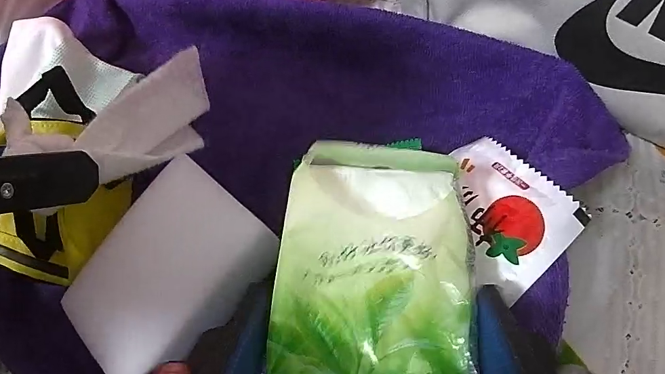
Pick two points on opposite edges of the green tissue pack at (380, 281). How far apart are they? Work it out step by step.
True size ≈ 5.4 cm
Edges: (277, 270), (472, 291)
Size in pixels = √((472 − 277)² + (291 − 270)²) = 196 px
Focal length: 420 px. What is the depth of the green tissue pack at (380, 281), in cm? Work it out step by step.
Distance from the camera = focal length × true size ÷ size in pixels = 420 × 5.4 ÷ 196 = 11.6 cm
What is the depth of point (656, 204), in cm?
16.2
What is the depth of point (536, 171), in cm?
13.7
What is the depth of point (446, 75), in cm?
17.4
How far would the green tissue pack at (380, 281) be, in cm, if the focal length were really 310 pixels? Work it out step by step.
Distance from the camera = focal length × true size ÷ size in pixels = 310 × 5.4 ÷ 196 = 8.5 cm
